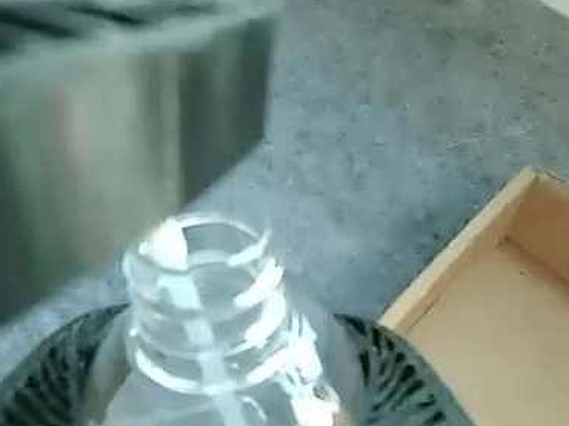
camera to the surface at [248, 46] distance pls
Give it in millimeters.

75 millimeters.

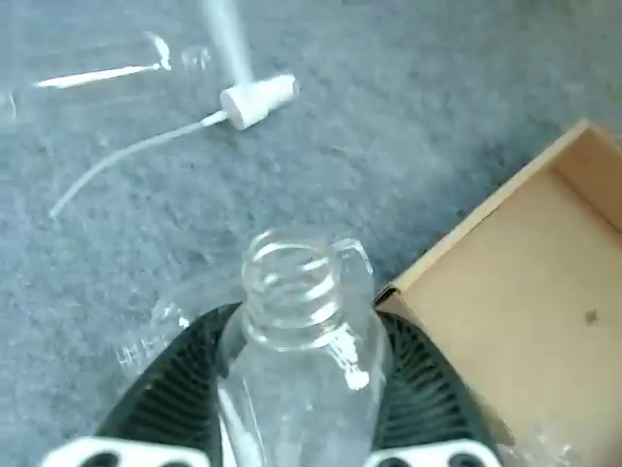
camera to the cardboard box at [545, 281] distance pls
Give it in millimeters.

241 millimeters.

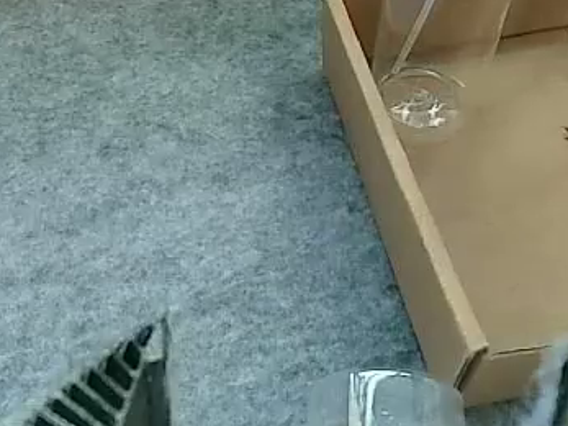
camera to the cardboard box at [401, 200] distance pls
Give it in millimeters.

225 millimeters.

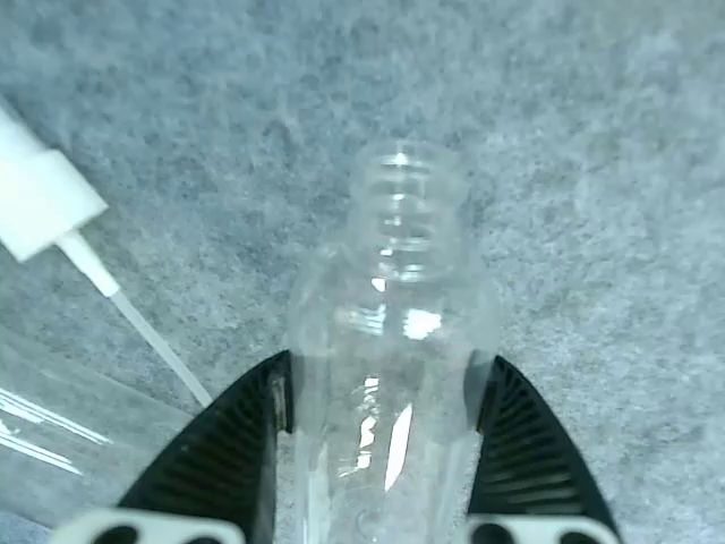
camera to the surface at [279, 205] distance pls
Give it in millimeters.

124 millimeters.

